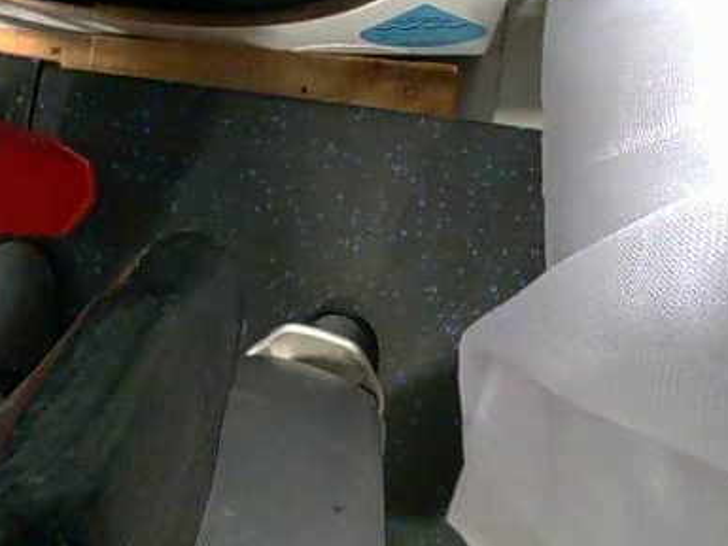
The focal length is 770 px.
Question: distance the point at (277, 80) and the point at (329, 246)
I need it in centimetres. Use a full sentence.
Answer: A string stretched from the point at (277, 80) to the point at (329, 246) would measure 17.2 centimeters.

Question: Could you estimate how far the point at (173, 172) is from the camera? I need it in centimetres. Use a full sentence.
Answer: Judging by eye, the point at (173, 172) is 64.5 centimeters from the camera.

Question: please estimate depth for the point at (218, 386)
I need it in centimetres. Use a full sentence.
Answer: The depth of the point at (218, 386) is 8.9 centimeters.

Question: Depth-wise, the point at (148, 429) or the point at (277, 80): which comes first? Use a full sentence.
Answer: Depth-wise, of the point at (148, 429) and the point at (277, 80), the nearer is the point at (148, 429).

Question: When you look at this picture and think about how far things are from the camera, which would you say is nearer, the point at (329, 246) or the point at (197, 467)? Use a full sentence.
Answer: In the depth comparison of the point at (329, 246) and the point at (197, 467), the closer one is the point at (197, 467).

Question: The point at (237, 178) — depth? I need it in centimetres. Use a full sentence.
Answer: The distance from the camera to the point at (237, 178) comes out to 64.0 centimeters.

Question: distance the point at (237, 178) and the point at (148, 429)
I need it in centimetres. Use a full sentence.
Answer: A string stretched from the point at (237, 178) to the point at (148, 429) would measure 58.7 centimeters.

